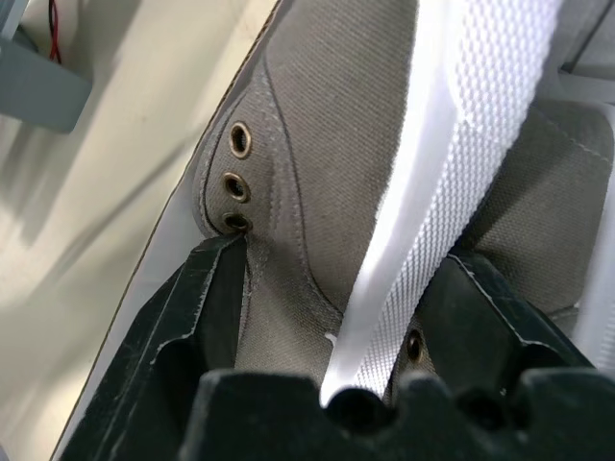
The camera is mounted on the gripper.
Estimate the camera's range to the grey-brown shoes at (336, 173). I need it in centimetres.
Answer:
The camera is 8.4 cm from the grey-brown shoes at (336, 173).
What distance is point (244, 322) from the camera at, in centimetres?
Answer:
I'd say 11.5 cm.
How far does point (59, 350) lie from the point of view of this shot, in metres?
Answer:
I'd say 0.233 m.
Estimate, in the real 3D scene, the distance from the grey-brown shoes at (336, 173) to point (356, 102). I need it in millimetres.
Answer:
Best guess: 15 mm.
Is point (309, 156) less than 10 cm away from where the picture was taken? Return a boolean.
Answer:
true
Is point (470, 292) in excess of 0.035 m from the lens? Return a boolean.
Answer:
true
